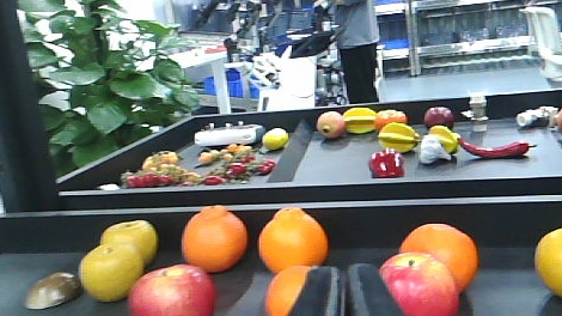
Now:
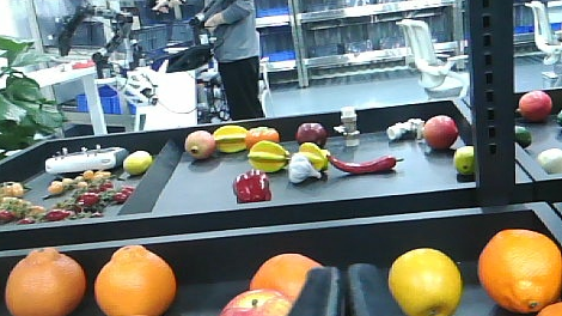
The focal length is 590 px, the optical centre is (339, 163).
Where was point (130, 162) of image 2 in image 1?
[269, 138]
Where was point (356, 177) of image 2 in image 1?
[487, 161]
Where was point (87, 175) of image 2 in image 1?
[232, 148]
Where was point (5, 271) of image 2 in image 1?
[178, 224]
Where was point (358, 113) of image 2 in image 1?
[487, 98]
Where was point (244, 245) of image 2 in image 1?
[386, 216]
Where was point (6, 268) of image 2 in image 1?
[179, 222]
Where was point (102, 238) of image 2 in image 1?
[254, 202]
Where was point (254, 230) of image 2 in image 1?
[397, 202]
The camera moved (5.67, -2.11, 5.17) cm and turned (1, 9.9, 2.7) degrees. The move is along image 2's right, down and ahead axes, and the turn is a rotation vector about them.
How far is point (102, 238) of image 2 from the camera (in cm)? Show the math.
In image 1: (254, 202)
Lens distortion: small
Corrected for the turn = (254, 202) rotated by (-1, -9.9, -2.7) degrees = (148, 221)
Shift in x = 148 − 102 = 46 px
Pixels from centre = 148 − 339 = -191 px
Depth = (focal length × move right − pixels from centre × move ahead) / shift = (590 × 5.67 − (-191) × 5.17) / 46 = (3345.3 − (-987.47)) / 46 = 4332.77 / 46 = 94.2 cm
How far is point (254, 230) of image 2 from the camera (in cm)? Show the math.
In image 1: (397, 202)
Lens distortion: small
Corrected for the turn = (397, 202) rotated by (-1, -9.9, -2.7) degrees = (297, 212)
Shift in x = 297 − 254 = 43 px
Pixels from centre = 297 − 339 = -42 px
Depth = (focal length × move right − pixels from centre × move ahead) / shift = (590 × 5.67 − (-42) × 5.17) / 43 = (3345.3 − (-217.14)) / 43 = 3562.44 / 43 = 82.8 cm
